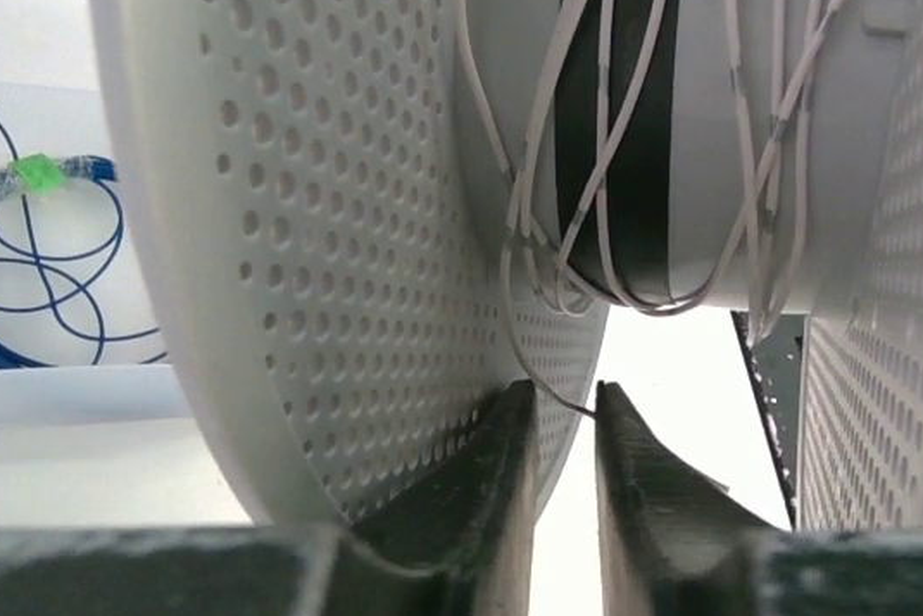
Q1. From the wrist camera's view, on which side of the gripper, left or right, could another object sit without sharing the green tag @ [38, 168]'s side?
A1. Right.

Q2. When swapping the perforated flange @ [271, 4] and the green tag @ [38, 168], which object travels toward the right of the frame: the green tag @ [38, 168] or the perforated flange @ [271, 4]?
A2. The green tag.

